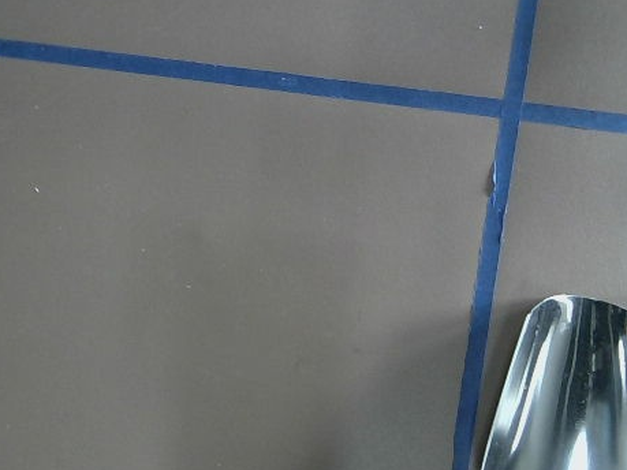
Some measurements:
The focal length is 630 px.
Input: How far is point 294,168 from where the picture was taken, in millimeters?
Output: 343
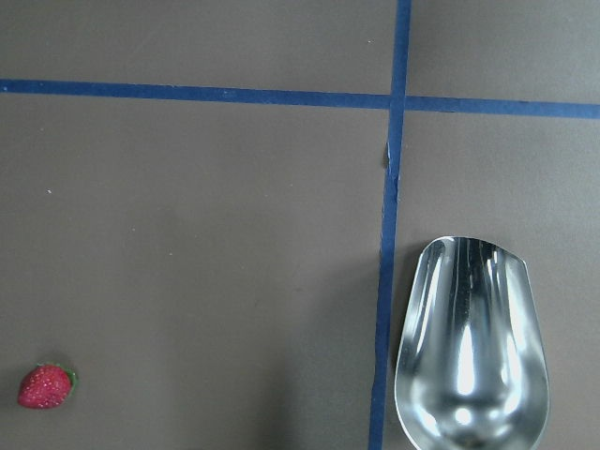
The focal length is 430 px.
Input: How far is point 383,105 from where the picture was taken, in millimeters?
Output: 308
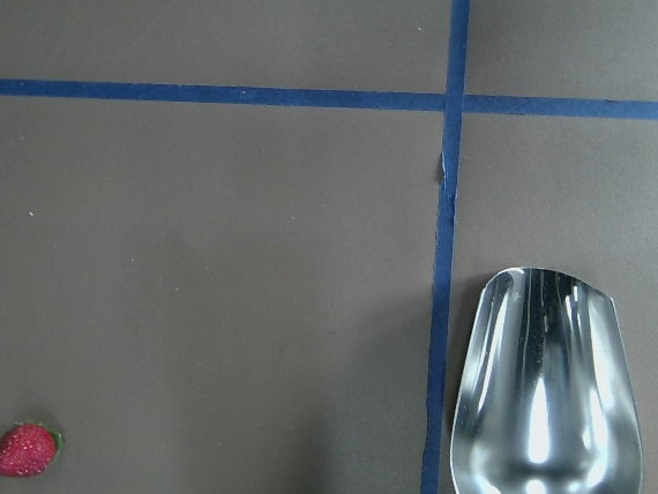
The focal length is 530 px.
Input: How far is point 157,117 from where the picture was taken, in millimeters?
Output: 320
